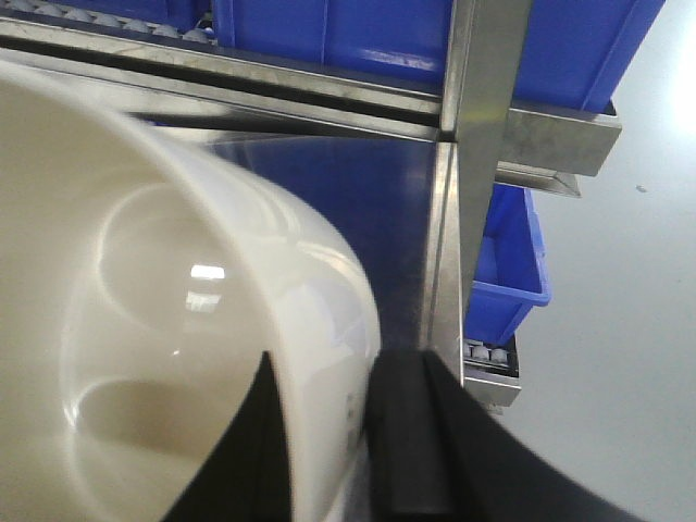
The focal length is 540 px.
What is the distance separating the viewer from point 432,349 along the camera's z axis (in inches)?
13.69

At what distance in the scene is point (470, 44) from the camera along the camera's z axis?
46.9cm

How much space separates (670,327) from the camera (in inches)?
48.42

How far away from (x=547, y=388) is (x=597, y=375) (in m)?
0.116

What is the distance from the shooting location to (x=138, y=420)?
16.2 centimetres

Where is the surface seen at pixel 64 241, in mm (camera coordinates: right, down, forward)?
(-83, 0, 160)

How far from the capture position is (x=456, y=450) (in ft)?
0.257

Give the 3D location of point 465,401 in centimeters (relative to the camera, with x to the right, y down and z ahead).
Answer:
(2.1, 2.8, 9.5)

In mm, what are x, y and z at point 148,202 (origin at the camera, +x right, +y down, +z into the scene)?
(-58, -12, 159)

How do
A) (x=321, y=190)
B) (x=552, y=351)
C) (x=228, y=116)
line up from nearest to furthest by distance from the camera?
(x=321, y=190)
(x=228, y=116)
(x=552, y=351)

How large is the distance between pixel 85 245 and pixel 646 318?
4.406ft

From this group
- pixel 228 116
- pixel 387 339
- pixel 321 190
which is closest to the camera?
pixel 387 339

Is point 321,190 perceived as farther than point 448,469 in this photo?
Yes

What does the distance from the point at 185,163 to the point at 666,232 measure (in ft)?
5.278

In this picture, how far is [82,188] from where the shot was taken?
0.152 meters

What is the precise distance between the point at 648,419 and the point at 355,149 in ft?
3.051

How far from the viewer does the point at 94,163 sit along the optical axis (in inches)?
5.71

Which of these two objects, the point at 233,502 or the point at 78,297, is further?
the point at 78,297

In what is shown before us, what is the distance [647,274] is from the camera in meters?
1.345

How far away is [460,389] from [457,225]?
343 millimetres

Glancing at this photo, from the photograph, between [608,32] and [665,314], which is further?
[665,314]

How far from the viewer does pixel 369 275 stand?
15.71 inches

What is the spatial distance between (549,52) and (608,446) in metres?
0.838
